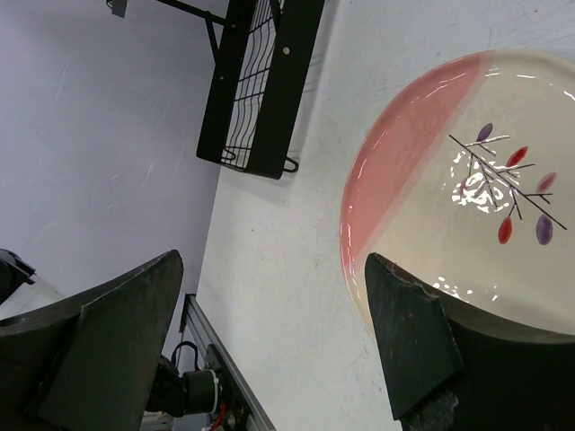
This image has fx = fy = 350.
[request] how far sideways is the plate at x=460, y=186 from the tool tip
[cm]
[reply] right by 11.6
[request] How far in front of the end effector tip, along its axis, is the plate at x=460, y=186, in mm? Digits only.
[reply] 77
